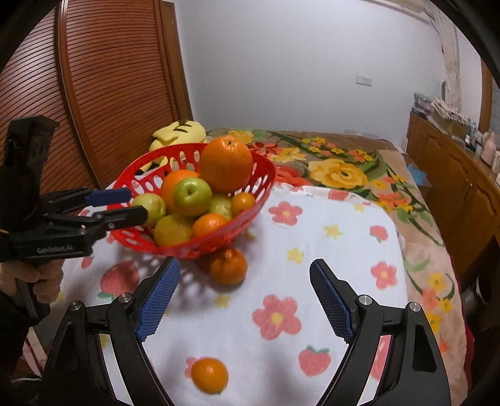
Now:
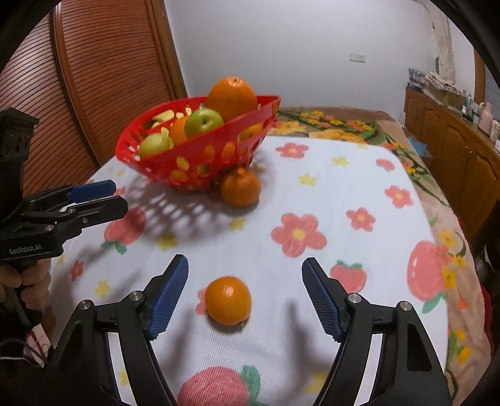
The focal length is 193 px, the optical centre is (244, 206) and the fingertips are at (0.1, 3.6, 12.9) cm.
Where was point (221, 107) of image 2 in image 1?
[211, 173]
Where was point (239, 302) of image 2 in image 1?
[219, 379]
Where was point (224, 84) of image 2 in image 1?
[217, 146]
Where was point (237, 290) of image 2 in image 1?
[217, 370]
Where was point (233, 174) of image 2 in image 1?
[221, 257]
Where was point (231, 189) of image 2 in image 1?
[217, 271]
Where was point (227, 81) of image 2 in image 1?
[221, 141]
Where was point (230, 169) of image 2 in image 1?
[218, 250]
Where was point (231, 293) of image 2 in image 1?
[212, 372]
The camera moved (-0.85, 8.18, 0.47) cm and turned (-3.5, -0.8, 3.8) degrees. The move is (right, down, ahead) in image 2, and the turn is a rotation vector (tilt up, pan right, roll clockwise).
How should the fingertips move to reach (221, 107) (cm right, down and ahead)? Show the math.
Same point in image 1: (211, 173)
Lens distortion: too large to triangulate
Depth ≈ 24.4 cm
Right of the camera ≈ -3.3 cm
Down from the camera ≈ -14.0 cm
Offset = (right, down, depth) - fingertips = (-3.3, -14.0, 24.4) - (0.1, 3.6, 12.9) = (-3.4, -17.6, 11.5) cm
Between the fingers? no
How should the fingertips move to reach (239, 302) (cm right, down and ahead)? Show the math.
Same point in image 1: (219, 379)
Lens distortion: too large to triangulate
Depth ≈ 12.2 cm
Right of the camera ≈ -0.3 cm
Down from the camera ≈ 6.6 cm
Offset = (right, down, depth) - fingertips = (-0.3, 6.6, 12.2) - (0.1, 3.6, 12.9) = (-0.4, 3.0, -0.7) cm
Between the fingers? no
